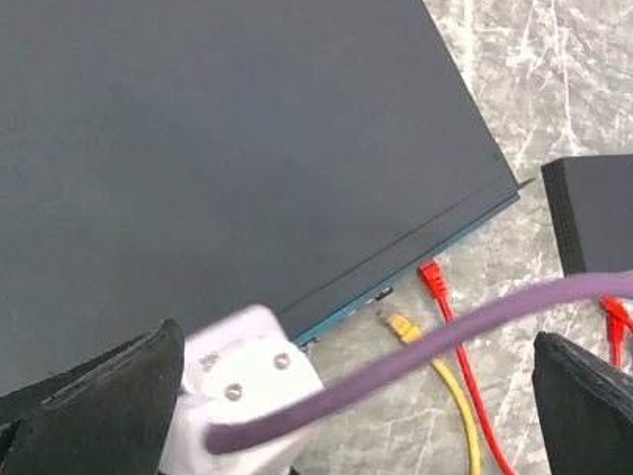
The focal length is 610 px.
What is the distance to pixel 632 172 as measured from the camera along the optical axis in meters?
0.50

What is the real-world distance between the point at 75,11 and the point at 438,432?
1.076 feet

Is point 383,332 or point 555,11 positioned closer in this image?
point 383,332

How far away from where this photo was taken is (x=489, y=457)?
0.42m

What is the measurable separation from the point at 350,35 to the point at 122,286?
0.675ft

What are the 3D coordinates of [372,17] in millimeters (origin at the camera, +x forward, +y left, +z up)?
(397, -37, 140)

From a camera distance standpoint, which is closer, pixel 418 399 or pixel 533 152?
pixel 418 399

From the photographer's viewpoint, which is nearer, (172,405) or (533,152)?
(172,405)

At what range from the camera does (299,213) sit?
0.35 meters

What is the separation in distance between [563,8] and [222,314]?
1.418 feet

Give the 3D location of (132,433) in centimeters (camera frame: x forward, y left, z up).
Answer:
(12.2, 3.6, -3.9)

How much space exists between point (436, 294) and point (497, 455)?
4.94 inches

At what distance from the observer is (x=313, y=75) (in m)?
0.37

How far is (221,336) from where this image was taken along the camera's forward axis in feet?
0.61

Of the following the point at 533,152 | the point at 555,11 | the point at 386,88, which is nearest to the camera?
the point at 386,88

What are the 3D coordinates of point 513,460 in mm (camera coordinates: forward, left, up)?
(426, -143, -163)

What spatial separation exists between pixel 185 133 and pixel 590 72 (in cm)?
39.5

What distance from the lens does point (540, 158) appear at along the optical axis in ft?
1.63

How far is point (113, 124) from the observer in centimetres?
31.8

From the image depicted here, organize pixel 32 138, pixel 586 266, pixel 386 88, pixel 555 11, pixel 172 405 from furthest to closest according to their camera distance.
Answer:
pixel 555 11, pixel 586 266, pixel 386 88, pixel 32 138, pixel 172 405

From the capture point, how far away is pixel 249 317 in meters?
0.20

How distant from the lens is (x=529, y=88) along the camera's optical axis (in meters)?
0.51

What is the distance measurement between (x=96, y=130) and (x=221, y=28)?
0.301ft
